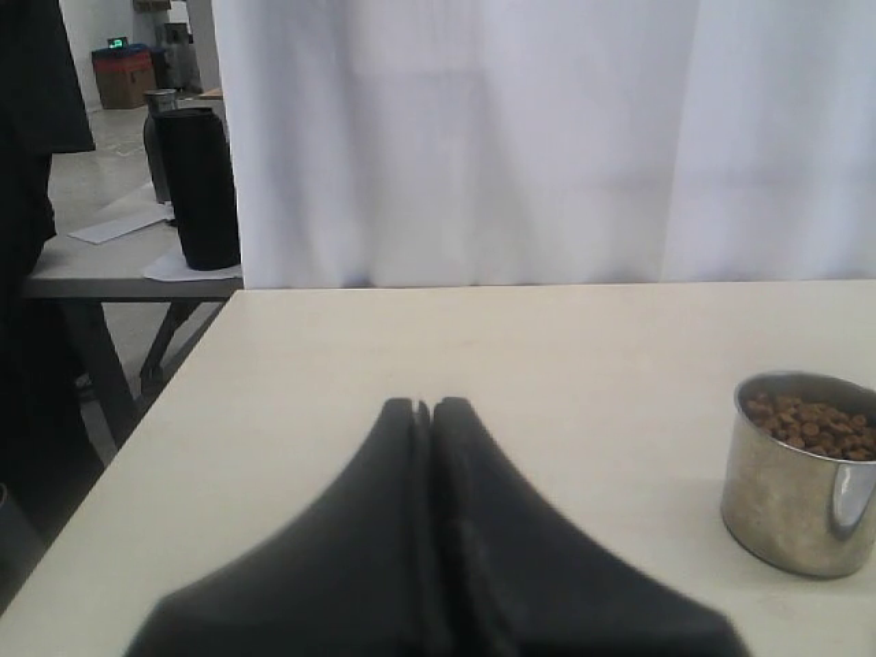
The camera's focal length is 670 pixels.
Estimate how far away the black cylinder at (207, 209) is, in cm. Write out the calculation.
Actual size ≈ 18.0 cm
Endpoints: (186, 110), (219, 266)
Size in the image = √((219 - 186)² + (266 - 110)²) = 159 px
Distance from the camera = focal length × actual size / size in the image = 670 × 18.0 / 159 = 75.8 cm
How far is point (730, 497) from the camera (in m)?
0.380
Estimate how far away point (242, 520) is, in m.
0.409
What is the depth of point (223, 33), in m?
0.593
